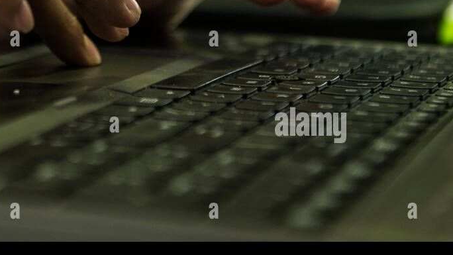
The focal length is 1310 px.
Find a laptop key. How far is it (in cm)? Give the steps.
Location: (204, 74)
Opposite edges: (152, 86), (255, 59)
Size in the image = sqrt((255 - 152)**2 + (86 - 59)**2) = 106 px
True size ~ 3.9 cm
Depth = focal length * true size / size in the image = 1310 * 3.9 / 106 = 48.2 cm
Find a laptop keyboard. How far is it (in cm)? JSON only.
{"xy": [240, 133], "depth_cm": 39.3}
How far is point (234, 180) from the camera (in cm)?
35.0
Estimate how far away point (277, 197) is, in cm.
33.9
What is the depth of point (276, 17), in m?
0.630
